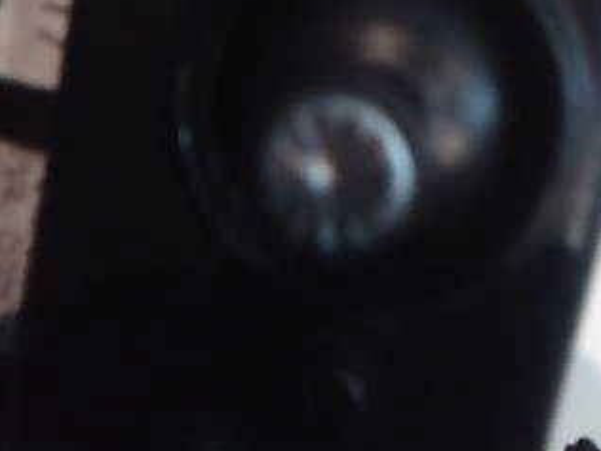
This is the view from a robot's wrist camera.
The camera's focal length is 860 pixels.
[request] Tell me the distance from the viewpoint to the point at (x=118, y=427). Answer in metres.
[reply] 0.077 metres
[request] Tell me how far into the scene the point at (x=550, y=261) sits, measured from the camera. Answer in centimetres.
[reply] 6.5 centimetres
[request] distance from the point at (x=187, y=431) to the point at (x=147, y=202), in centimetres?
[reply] 1.9 centimetres
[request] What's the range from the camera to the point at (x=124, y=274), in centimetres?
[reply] 7.3 centimetres
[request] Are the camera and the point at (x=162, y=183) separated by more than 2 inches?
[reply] yes
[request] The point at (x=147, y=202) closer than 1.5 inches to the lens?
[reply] no
